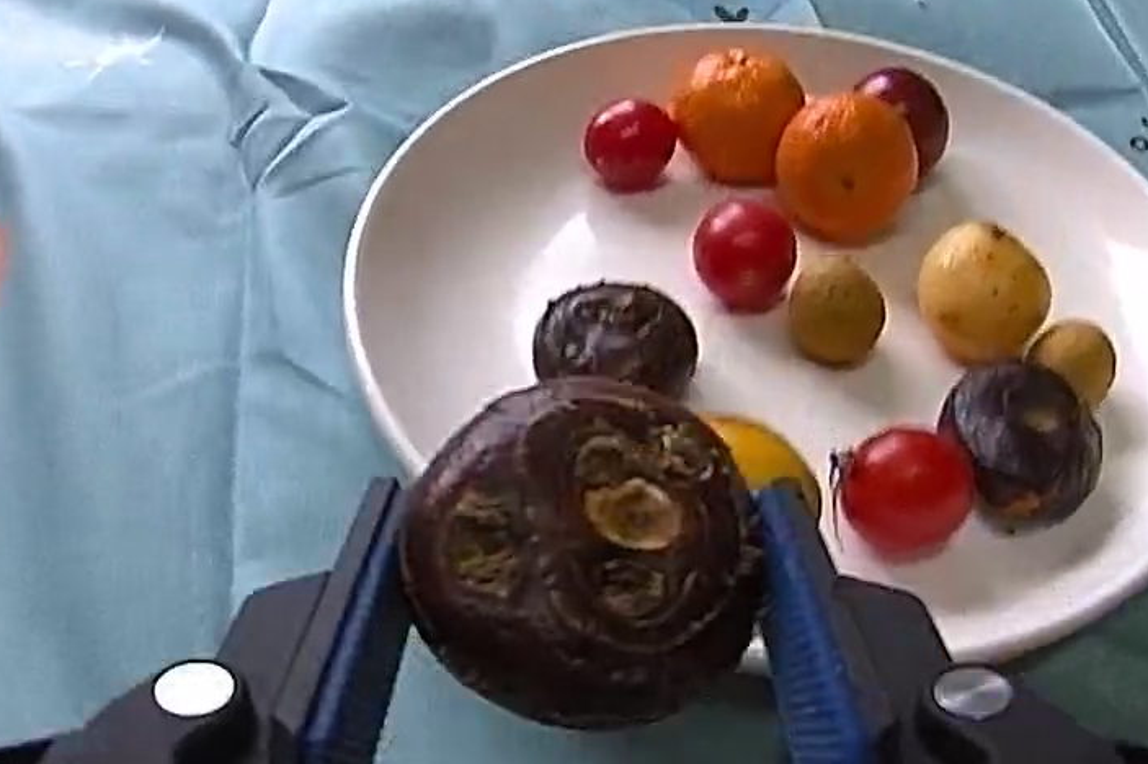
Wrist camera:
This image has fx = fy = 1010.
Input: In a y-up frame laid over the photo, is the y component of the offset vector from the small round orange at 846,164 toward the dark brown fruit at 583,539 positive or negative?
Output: negative
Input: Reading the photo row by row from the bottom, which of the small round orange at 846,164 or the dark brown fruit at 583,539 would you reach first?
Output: the dark brown fruit
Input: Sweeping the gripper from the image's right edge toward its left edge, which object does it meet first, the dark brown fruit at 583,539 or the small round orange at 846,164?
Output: the small round orange
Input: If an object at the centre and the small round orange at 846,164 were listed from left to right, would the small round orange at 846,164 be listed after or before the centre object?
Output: after
